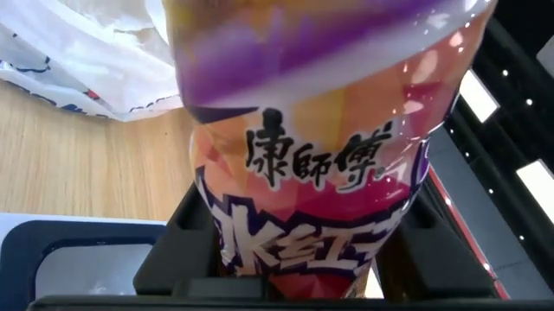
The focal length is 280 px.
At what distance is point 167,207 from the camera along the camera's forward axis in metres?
0.263
